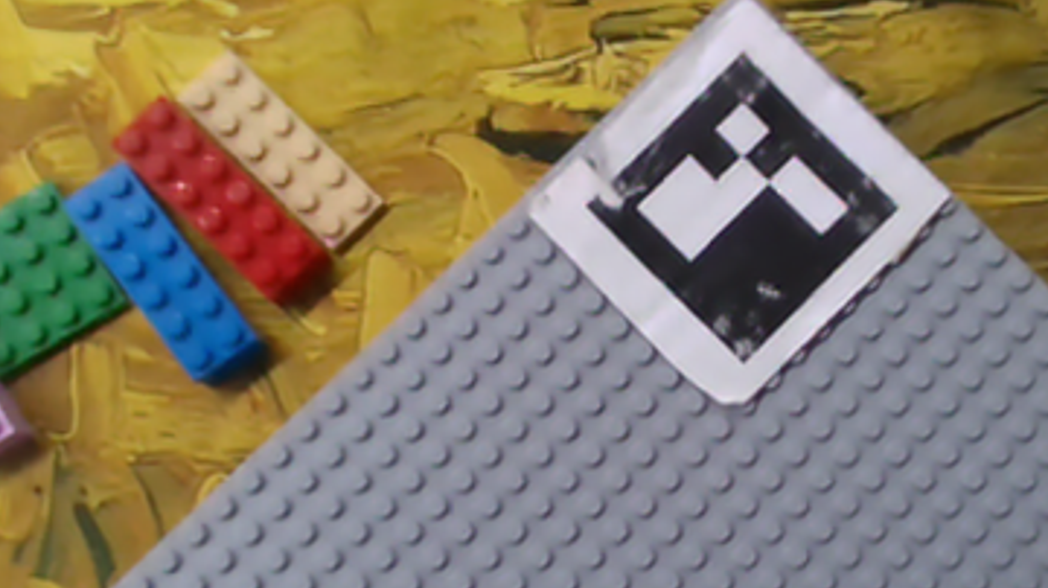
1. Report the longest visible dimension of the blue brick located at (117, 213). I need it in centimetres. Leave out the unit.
5.0
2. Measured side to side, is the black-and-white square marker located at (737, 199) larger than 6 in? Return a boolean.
False
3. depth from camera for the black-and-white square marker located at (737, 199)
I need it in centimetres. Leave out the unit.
29.7
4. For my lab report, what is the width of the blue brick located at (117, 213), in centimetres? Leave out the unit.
1.5
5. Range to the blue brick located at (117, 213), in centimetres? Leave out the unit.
28.5
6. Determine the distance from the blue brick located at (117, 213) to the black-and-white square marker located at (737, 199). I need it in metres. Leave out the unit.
0.135
